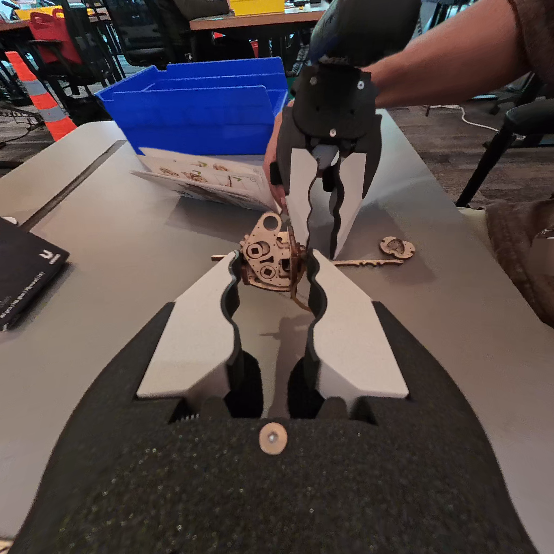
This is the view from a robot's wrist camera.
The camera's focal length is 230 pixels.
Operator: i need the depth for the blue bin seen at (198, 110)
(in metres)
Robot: 0.375 m
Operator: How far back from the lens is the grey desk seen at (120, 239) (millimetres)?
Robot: 300 mm
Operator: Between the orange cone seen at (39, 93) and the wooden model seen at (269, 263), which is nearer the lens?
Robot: the wooden model
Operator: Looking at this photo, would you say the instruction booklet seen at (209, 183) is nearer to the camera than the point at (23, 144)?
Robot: yep
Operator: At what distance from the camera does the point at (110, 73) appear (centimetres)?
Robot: 228.1 cm
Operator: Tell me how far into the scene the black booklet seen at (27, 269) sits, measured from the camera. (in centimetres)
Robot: 23.4 cm
